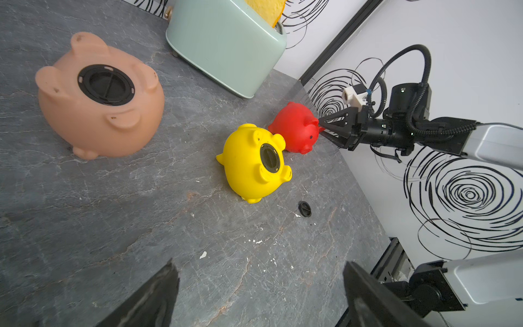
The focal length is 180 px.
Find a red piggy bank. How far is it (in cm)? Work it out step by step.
Position in the image: (295, 124)
Endpoints: (280, 111), (312, 145)
Size in the image = √((312 − 280)² + (145 − 111)²) = 47 px
Actual size ≈ 10.9 cm
Distance from the camera = focal length × actual size / size in the image = 180 × 10.9 / 47 = 41.7 cm
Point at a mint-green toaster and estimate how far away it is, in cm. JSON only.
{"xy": [218, 34], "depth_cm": 36.0}
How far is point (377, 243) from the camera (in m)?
0.563
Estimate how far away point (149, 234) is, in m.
0.224
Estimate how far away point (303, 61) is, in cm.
80.1
